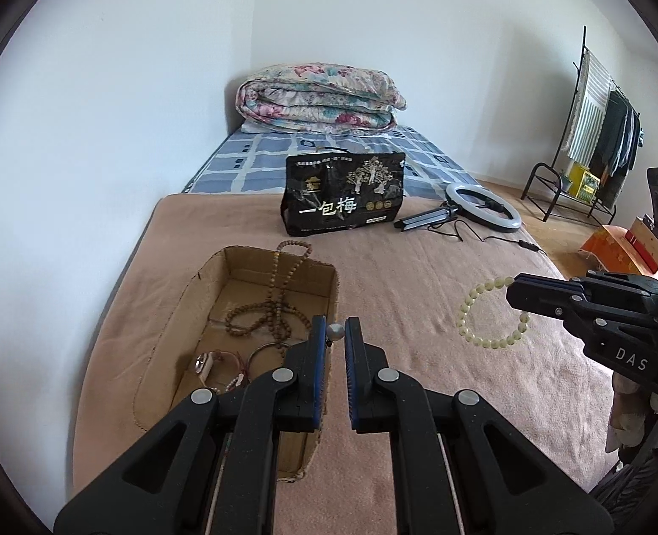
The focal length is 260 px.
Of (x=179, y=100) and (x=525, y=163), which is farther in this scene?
(x=525, y=163)

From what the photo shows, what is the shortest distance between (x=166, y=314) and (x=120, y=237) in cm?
19.0

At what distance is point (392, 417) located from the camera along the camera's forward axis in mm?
67

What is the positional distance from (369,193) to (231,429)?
46.3 cm

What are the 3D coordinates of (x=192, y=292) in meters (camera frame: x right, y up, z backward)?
(-0.165, -0.032, -0.287)

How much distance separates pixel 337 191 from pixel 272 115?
2.389 ft

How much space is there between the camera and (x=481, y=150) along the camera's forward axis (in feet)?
5.206

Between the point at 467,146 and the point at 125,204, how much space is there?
6.546 feet

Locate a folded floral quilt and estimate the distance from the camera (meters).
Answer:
[320, 101], 0.937 meters

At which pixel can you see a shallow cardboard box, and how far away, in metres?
[180, 330], 0.258 metres

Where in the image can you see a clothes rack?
(595,118)

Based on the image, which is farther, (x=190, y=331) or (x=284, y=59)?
(x=284, y=59)

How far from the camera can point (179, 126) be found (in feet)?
1.723

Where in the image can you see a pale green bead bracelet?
(489, 315)

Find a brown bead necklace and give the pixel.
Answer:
[269,313]

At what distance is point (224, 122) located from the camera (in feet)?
2.948

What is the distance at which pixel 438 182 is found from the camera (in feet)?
2.554

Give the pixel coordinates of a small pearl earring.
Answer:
[334, 332]

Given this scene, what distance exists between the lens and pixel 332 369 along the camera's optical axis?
294mm

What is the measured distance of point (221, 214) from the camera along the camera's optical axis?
496 millimetres

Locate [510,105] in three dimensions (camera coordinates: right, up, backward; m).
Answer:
(1.354, 1.193, -1.308)

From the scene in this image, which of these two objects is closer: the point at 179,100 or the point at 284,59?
the point at 179,100

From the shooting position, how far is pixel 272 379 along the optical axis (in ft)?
0.254
